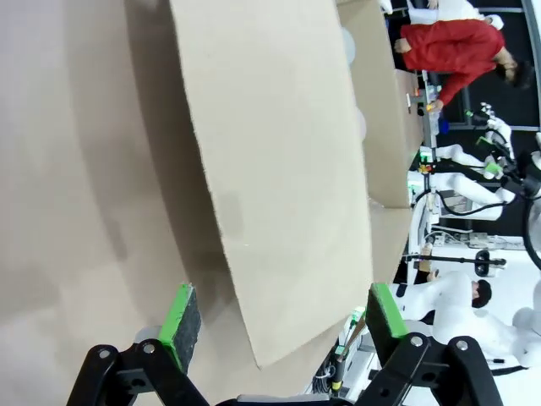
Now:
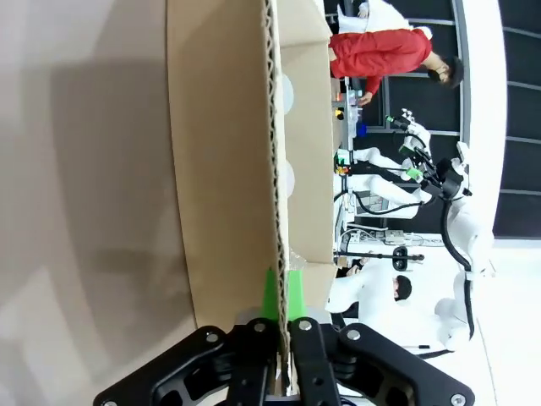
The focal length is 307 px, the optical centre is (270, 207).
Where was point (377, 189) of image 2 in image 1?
[460, 189]
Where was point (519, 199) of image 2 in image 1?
out of view
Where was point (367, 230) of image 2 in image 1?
[451, 232]
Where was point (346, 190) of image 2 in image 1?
[429, 190]
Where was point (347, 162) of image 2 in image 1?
[430, 160]
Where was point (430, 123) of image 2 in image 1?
[510, 119]
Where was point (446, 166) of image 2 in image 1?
[527, 160]
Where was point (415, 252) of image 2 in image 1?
[497, 256]
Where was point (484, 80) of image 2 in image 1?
out of view
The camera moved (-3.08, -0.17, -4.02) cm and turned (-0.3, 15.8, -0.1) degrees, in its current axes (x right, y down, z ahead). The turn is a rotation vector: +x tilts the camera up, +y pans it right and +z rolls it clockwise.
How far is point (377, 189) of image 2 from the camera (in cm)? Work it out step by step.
Same point in image 1: (460, 189)
Lens distortion: too large to triangulate
Depth ≈ 195.0 cm
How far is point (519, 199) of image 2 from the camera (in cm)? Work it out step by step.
Same point in image 1: out of view, so can't triangulate
Depth ≈ 397.1 cm
